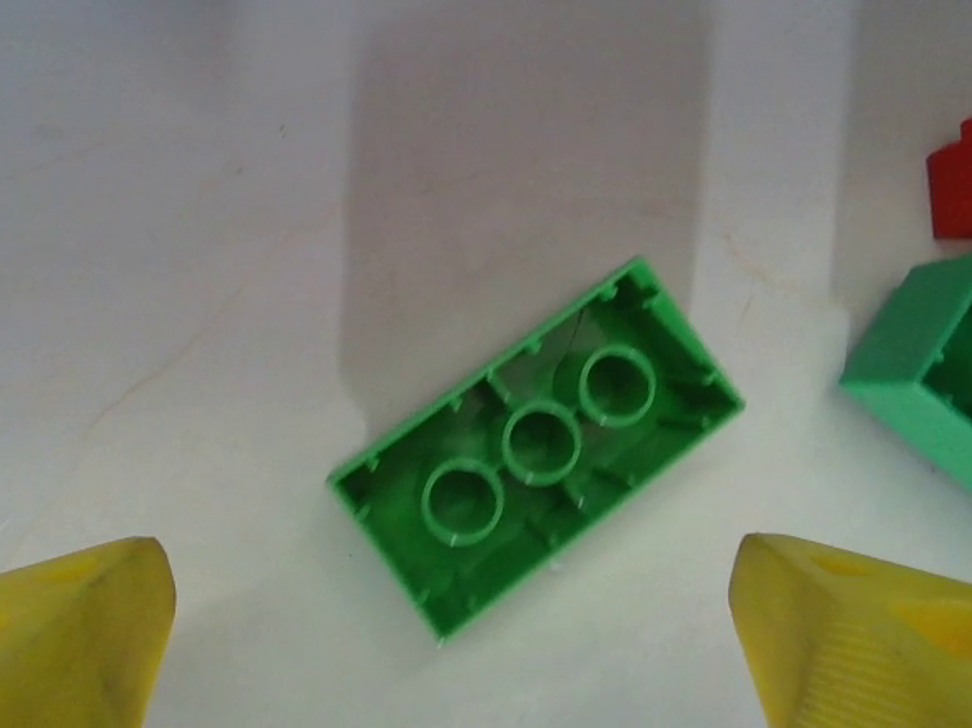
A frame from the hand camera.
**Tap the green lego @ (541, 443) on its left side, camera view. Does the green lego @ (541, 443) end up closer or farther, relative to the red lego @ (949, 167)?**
closer

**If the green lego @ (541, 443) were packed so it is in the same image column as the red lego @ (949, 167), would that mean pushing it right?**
yes

